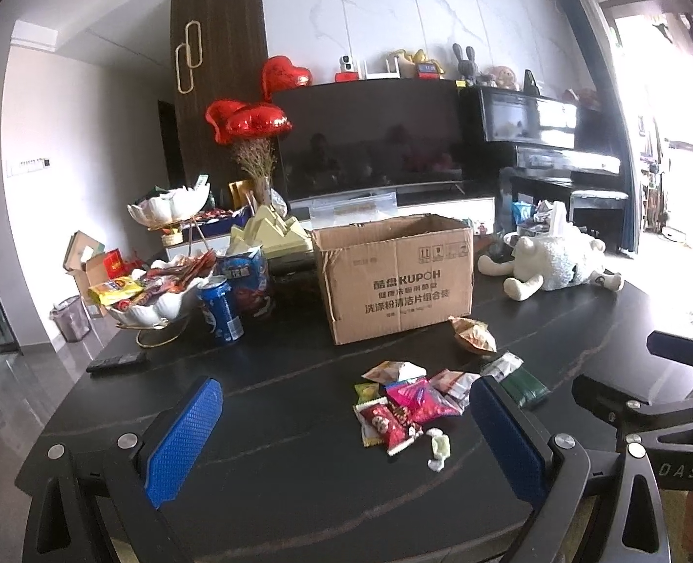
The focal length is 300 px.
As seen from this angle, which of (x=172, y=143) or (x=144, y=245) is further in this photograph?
(x=172, y=143)

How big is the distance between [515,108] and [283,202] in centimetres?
164.0

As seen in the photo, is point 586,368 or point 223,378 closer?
point 586,368

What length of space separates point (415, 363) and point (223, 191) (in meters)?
1.75

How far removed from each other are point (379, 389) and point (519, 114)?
203.9 centimetres

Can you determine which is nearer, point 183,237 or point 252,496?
point 252,496

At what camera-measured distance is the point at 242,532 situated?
18.8 cm

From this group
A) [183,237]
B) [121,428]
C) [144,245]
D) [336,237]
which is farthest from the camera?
[144,245]

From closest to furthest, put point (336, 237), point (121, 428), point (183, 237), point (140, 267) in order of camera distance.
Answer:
1. point (121, 428)
2. point (336, 237)
3. point (183, 237)
4. point (140, 267)

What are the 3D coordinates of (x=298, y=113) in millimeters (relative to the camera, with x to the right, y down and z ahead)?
(-279, -991, 1556)

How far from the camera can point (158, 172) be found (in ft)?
9.83

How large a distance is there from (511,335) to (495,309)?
8.0cm

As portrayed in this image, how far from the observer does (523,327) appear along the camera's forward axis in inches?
16.54

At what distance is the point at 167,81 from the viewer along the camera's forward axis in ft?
9.15

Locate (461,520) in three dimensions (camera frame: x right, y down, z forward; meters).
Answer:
(0.099, 0.204, 0.182)

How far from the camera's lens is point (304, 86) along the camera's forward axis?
1.49 metres

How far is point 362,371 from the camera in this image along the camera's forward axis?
39.2 centimetres

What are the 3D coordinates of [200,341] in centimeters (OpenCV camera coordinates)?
(-27.2, 11.0, 50.4)

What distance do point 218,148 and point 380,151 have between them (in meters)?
1.02

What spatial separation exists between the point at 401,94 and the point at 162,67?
9.971ft

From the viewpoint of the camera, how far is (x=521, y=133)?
1.58 m

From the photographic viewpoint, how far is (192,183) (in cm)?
172.4

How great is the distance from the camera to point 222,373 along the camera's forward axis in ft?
1.37
